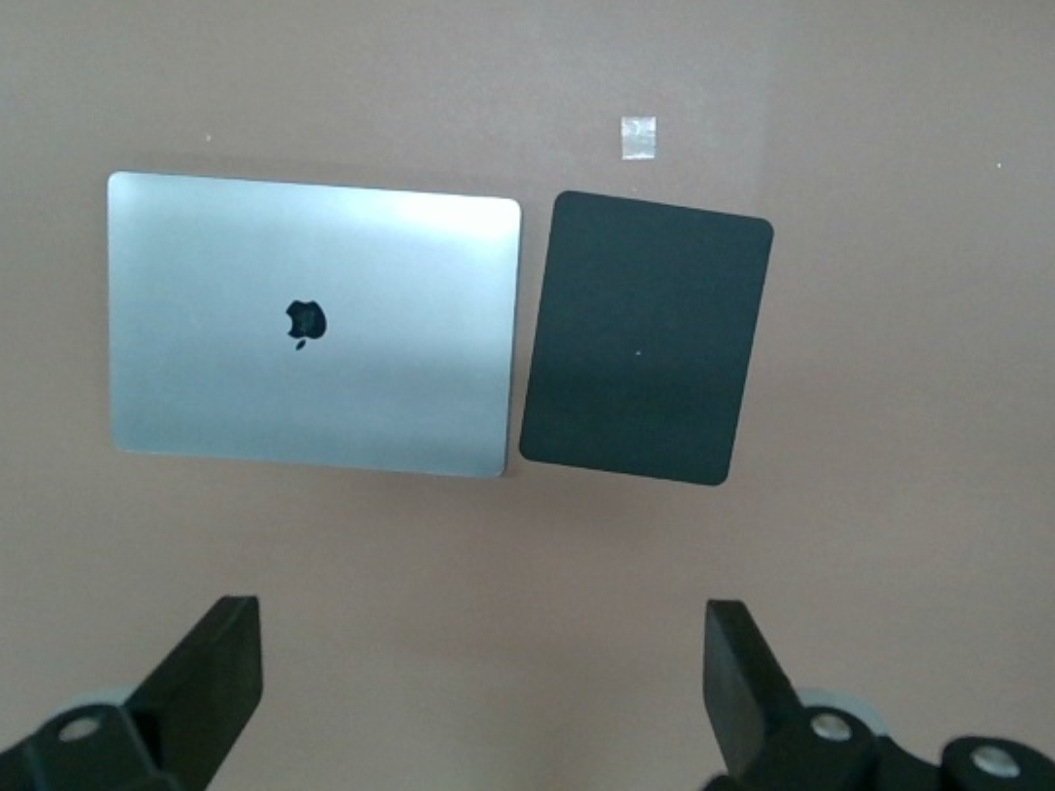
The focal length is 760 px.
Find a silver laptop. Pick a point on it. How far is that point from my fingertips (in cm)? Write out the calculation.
Where the fingertips would meet: pixel (484, 617), depth ≈ 16.4 cm
Silver laptop: pixel (298, 322), depth ≈ 55.7 cm
Forward = object depth - fingertip depth = 55.7 - 16.4 = 39.3 cm
Right of the fingertips ≈ -16.2 cm
Down from the fingertips ≈ -6.9 cm
Total distance = √(forward² + right² + down²) = √(39.3² + (-16.2)² + (-6.9)²) = 43.1 cm
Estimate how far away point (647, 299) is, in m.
0.564
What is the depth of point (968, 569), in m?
0.596
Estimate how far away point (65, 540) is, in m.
0.598
